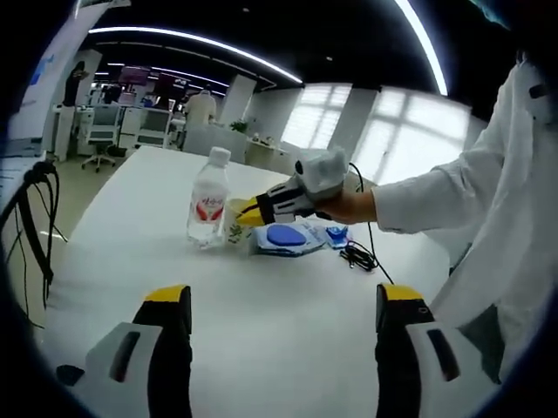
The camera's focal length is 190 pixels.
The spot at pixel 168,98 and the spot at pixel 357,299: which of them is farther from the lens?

the spot at pixel 168,98

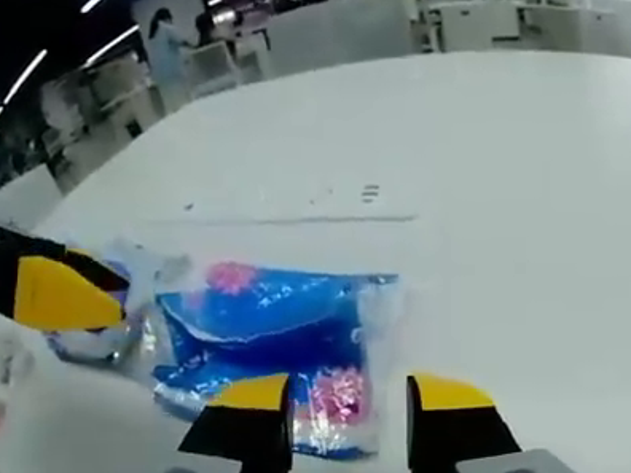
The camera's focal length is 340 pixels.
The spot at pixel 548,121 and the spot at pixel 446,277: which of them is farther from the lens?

the spot at pixel 548,121

